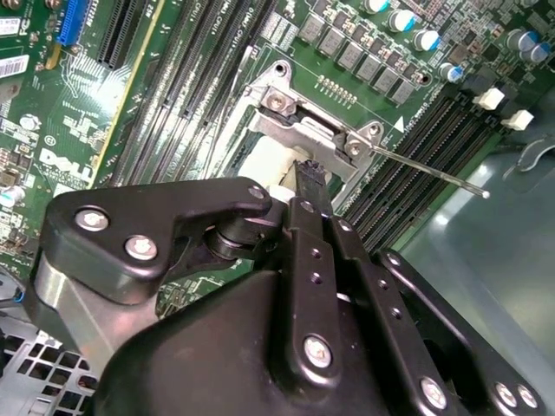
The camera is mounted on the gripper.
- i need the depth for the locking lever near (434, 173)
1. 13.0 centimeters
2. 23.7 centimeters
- 1. 13.0 centimeters
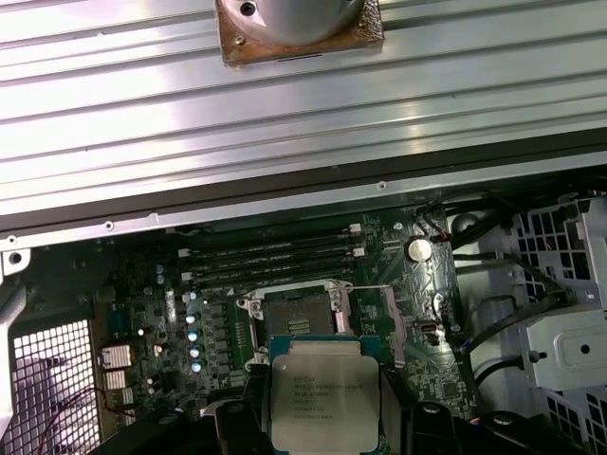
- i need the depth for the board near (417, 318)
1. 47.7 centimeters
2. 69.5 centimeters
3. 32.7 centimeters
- 3. 32.7 centimeters
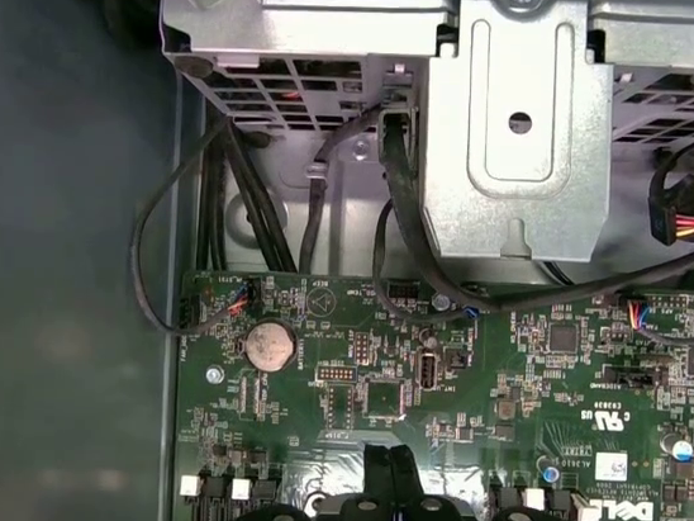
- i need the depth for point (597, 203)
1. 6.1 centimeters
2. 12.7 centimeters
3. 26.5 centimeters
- 2. 12.7 centimeters
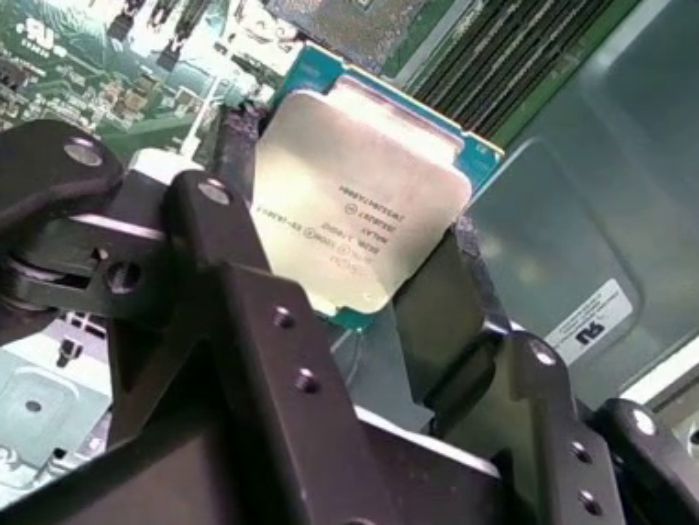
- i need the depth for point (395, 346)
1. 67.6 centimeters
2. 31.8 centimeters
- 2. 31.8 centimeters
